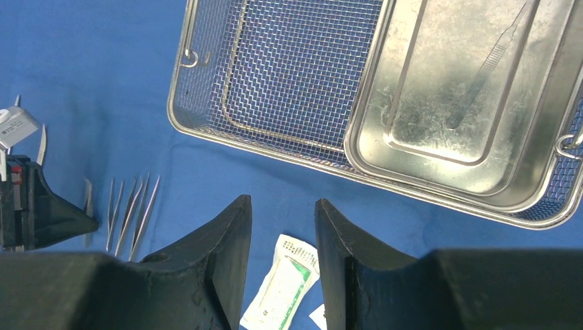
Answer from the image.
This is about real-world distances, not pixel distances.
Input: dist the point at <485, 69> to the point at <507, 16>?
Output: 0.049 m.
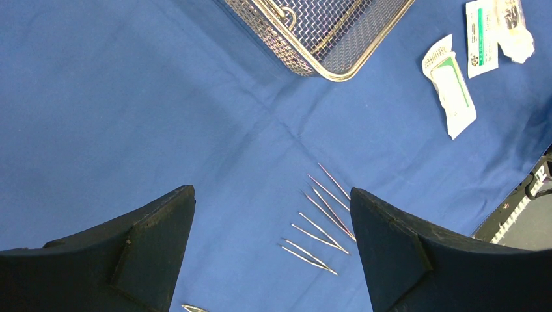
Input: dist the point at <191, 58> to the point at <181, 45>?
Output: 0.013 m.
